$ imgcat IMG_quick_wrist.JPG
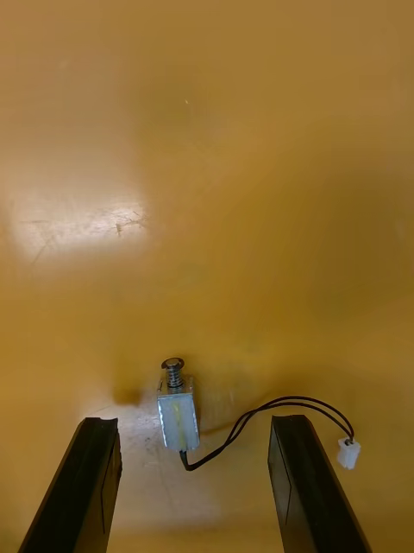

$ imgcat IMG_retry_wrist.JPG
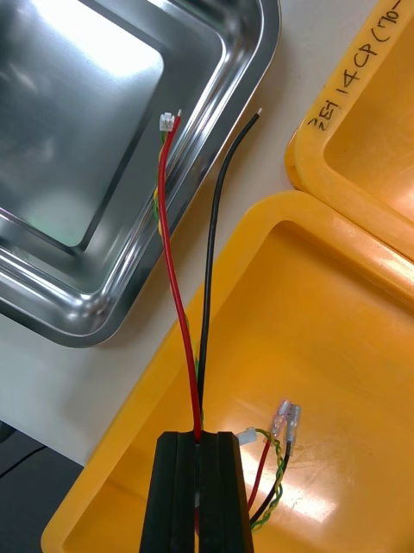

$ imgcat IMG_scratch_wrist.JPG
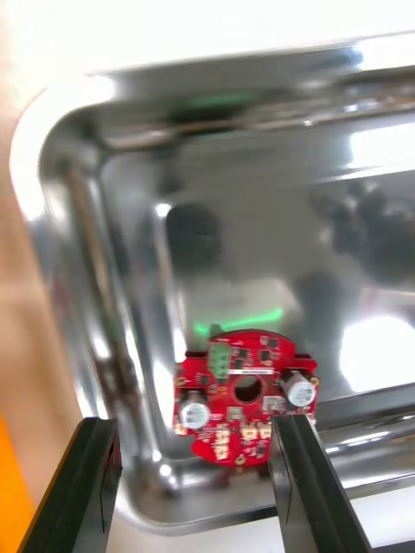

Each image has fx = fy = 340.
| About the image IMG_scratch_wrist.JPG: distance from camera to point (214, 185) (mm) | 176 |
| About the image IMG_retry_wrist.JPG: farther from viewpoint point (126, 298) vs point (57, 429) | point (57, 429) |
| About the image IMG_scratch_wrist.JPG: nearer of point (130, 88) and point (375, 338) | point (130, 88) |
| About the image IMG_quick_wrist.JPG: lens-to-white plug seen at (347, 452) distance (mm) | 111 |
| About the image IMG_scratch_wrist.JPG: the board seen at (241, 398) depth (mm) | 212 |
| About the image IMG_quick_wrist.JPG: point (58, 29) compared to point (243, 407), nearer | point (58, 29) |
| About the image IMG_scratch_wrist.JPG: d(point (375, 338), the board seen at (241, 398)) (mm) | 95 |
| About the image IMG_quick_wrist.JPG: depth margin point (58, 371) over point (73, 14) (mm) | 23 |
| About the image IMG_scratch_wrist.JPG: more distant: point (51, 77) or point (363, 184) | point (363, 184) |
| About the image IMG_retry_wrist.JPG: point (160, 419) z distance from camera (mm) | 284 |
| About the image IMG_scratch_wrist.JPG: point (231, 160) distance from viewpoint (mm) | 174 |
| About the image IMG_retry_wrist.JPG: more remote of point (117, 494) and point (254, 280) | point (117, 494) |
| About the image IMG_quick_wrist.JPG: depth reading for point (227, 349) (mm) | 109 |
